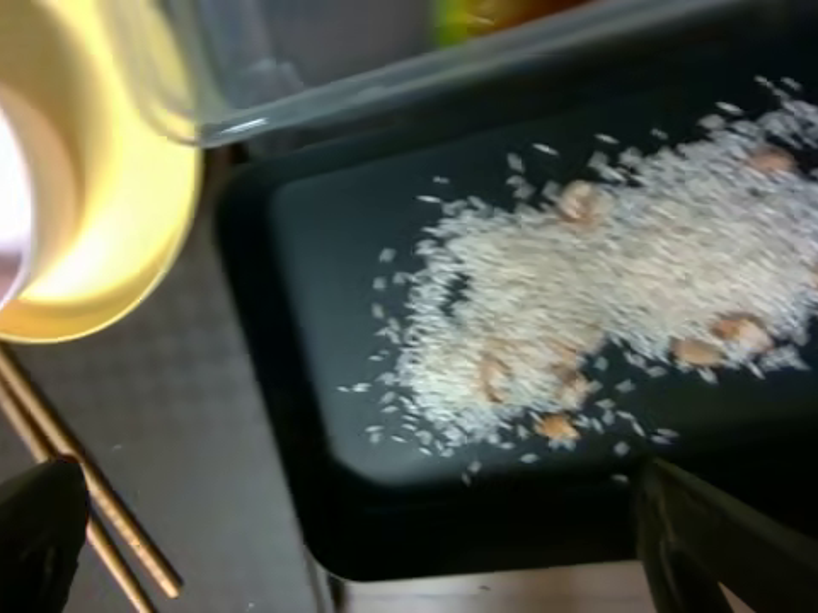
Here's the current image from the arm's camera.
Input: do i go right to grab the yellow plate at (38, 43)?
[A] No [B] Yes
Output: A
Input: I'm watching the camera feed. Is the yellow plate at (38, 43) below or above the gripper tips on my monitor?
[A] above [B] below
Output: A
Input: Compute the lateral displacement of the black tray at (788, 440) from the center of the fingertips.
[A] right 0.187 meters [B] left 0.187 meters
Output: A
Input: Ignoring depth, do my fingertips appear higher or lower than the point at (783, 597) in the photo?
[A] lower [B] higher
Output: B
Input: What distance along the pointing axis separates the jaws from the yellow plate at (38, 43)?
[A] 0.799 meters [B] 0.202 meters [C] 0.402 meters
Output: B
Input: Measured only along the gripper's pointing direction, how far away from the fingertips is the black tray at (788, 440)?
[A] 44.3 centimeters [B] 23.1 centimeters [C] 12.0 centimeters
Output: C
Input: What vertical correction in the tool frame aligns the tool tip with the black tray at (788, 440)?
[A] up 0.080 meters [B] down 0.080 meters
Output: B
